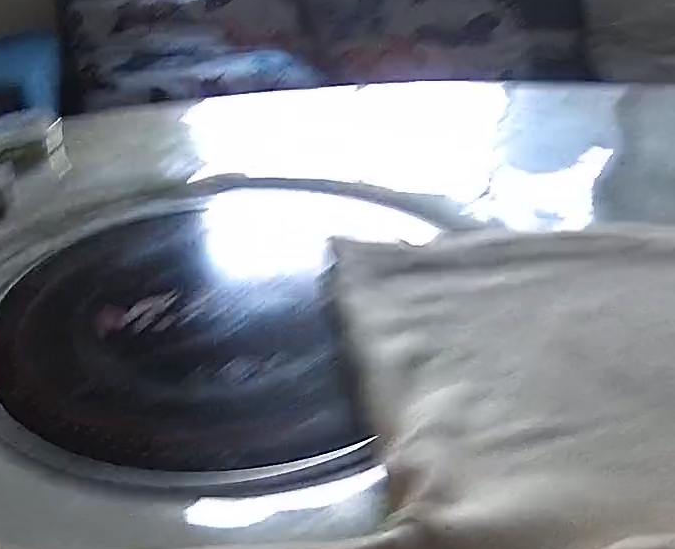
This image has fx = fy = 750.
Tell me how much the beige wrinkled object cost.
I can't tell its price from the photo.
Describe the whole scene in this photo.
A large dark oval or round surface with a shiny pale rim sits on a glossy light surface that reflects bright light. A beige, wrinkled fabric-like object covers the lower right, and patterned dark and multicoloured material runs along the top. The picture is blurred, as if the camera was moving.
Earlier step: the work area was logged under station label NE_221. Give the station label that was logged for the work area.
The station label was NE_221.
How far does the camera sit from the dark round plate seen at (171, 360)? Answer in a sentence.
The depth at the dark round plate seen at (171, 360) is 0.288 m.
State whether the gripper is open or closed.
I can't tell, because no gripper fingers can be clearly made out in the photo.
